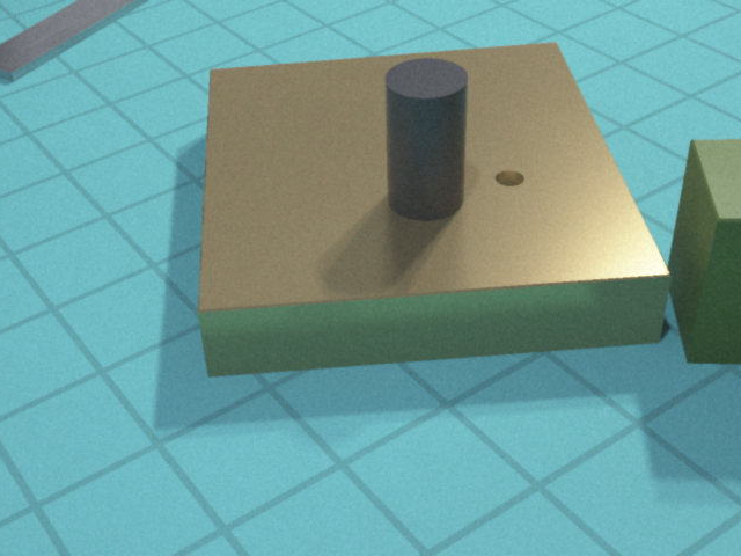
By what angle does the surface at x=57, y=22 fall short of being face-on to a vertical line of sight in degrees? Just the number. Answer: 0
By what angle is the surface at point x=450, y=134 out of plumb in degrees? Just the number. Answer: 0
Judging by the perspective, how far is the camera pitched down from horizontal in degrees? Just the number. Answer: 39
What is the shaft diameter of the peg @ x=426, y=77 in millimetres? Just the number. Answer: 20
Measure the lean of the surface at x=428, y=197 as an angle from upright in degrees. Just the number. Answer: 0
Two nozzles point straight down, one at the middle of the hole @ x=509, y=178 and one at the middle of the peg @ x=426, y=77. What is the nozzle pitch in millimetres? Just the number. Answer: 25
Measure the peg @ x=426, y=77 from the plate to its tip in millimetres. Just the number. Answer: 36
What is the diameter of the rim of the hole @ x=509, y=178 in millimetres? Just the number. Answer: 8
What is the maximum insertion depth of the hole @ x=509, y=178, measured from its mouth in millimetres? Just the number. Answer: 3
